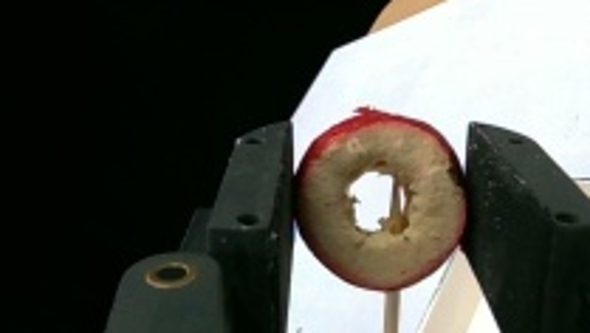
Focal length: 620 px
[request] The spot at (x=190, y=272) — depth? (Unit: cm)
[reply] 7.0 cm
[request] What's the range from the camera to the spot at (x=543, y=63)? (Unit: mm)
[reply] 327 mm
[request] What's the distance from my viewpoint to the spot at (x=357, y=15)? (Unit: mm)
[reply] 1487 mm
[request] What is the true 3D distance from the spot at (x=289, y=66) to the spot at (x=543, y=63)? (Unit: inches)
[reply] 42.7 in
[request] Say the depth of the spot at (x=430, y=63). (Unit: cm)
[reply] 44.1 cm
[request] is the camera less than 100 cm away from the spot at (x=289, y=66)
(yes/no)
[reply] no
